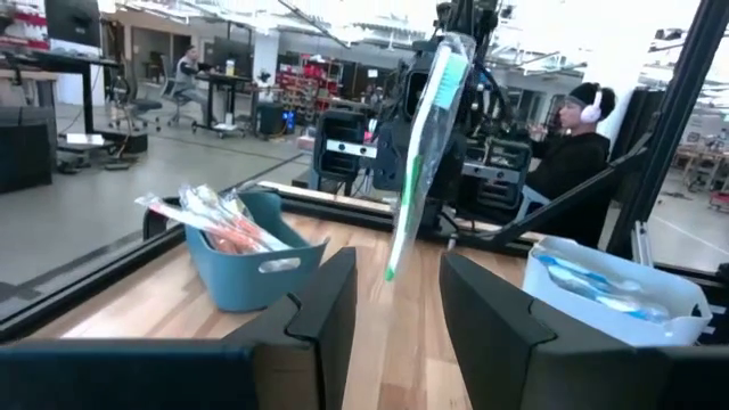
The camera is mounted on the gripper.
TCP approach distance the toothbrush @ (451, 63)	12.0 cm
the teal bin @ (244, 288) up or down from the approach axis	Down
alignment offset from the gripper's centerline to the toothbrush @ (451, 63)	Right: 3.6 cm and up: 6.1 cm
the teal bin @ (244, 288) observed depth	39.7 cm
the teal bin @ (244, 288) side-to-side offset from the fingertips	Left: 14.3 cm
